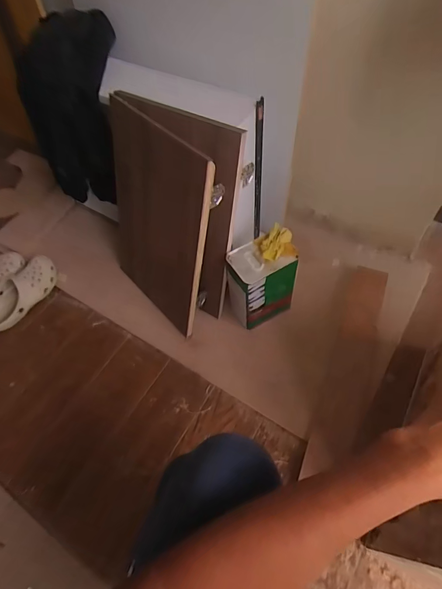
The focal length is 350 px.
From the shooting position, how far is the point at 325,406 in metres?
0.856

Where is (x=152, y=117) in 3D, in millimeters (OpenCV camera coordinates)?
(-142, -366, 722)

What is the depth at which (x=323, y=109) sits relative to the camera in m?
0.845

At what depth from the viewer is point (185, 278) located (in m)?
0.856

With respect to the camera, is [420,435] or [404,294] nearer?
[420,435]

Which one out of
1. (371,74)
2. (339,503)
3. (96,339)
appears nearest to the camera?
(339,503)

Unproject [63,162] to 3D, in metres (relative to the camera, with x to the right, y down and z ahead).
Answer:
(-0.440, -0.369, 0.981)

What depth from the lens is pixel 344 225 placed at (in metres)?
1.137

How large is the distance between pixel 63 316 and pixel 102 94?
636mm

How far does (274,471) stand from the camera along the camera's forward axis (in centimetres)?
38.8

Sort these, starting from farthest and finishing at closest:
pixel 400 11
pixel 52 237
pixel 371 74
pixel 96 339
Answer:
pixel 52 237 → pixel 96 339 → pixel 371 74 → pixel 400 11

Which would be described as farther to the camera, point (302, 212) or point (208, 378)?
point (302, 212)

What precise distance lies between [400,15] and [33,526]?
1.351 metres

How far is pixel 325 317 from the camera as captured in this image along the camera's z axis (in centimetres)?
97.2

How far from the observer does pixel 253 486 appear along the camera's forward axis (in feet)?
1.216

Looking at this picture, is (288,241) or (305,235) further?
(305,235)

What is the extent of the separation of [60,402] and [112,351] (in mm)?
184

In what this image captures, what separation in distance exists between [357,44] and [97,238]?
97.0 cm

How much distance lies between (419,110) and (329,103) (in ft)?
0.744

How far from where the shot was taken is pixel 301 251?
44.65 inches

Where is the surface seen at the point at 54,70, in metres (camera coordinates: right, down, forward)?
(-0.435, -0.587, 0.916)

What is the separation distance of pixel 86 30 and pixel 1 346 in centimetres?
90.6

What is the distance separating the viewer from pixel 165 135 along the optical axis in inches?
25.68
